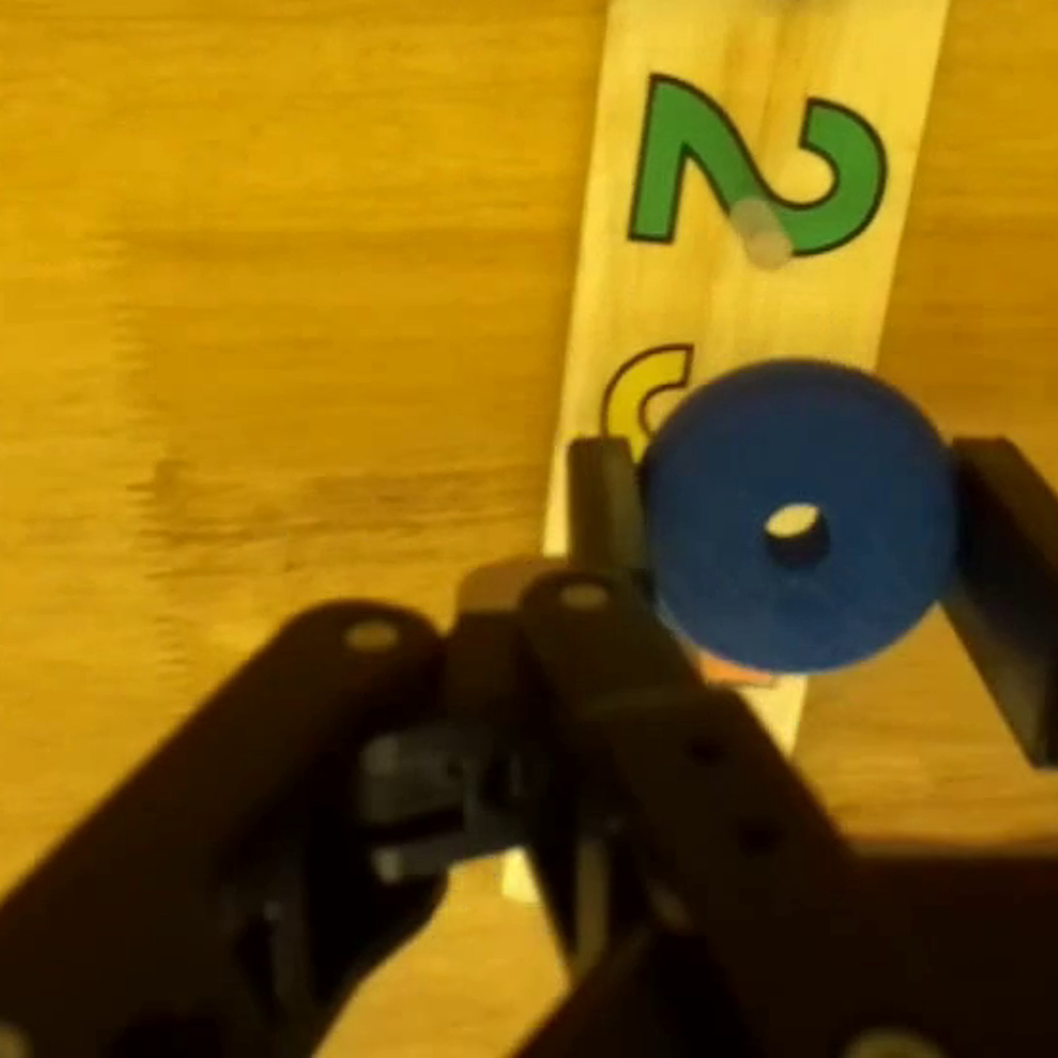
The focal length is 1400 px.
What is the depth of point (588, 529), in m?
0.143
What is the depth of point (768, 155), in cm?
24.1
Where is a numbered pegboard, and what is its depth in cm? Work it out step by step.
Location: (771, 54)
Opposite edges: (587, 156), (912, 197)
Size in the image = √((912 - 587)² + (197 - 156)²) = 328 px
True size ≈ 5.7 cm
Distance from the camera = focal length × true size / size in the image = 1400 × 5.7 / 328 = 24.3 cm
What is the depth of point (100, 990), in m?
0.080
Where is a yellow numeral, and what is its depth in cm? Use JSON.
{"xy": [624, 402], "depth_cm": 25.7}
